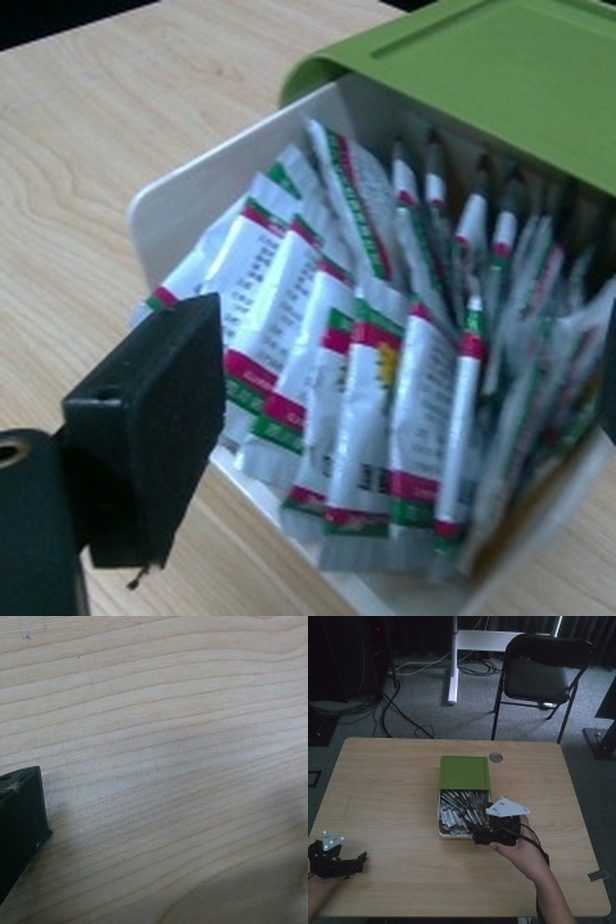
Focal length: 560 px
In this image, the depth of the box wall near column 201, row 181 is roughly 0.173 m.
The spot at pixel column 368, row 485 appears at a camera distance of 0.149 m.
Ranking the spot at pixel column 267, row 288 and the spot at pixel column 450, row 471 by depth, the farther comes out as the spot at pixel column 267, row 288.
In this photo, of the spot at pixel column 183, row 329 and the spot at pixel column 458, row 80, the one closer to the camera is the spot at pixel column 183, row 329.
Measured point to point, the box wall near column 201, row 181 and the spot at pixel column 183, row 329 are 0.099 m apart.
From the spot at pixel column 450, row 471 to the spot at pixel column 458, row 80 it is 0.124 m.
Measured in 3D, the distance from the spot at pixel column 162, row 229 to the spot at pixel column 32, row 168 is 0.228 m.
